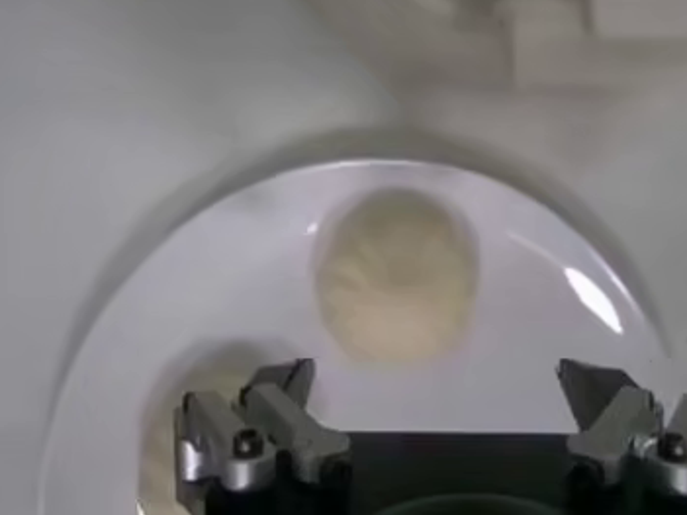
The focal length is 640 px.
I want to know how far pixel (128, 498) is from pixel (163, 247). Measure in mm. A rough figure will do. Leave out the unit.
121
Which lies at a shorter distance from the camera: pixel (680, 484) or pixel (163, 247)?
pixel (680, 484)
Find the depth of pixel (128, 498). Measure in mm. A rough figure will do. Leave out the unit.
325
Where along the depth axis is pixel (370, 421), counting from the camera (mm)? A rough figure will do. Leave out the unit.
341
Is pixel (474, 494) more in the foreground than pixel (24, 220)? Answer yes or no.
yes
